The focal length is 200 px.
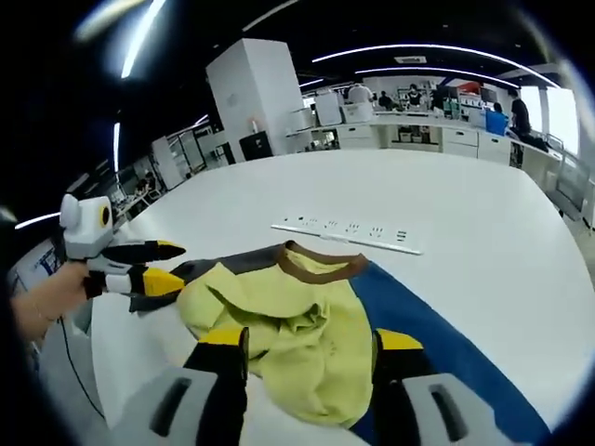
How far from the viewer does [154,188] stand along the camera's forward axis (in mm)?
4135

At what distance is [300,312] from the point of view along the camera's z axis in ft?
0.609

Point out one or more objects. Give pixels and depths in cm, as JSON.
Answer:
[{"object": "garment", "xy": [297, 316], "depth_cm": 18.8}]

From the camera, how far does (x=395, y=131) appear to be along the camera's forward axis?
11.719 feet

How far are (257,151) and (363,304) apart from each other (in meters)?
2.597

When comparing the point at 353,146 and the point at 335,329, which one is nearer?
the point at 335,329

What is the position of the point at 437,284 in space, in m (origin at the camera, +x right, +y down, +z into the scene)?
(0.162, 0.057, 0.200)

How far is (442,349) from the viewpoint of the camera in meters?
0.136

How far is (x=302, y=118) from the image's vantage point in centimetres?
209.4

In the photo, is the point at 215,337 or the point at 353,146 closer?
the point at 215,337

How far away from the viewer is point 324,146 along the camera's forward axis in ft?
8.781

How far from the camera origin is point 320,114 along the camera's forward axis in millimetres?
1944

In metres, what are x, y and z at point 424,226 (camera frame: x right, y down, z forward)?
(0.199, -0.022, 0.290)

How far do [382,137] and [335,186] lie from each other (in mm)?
2210

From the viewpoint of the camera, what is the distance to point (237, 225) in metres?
0.456

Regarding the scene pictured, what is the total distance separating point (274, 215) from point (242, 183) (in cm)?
40.7

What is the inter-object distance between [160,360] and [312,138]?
3014 millimetres

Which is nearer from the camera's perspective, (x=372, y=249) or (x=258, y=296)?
(x=258, y=296)
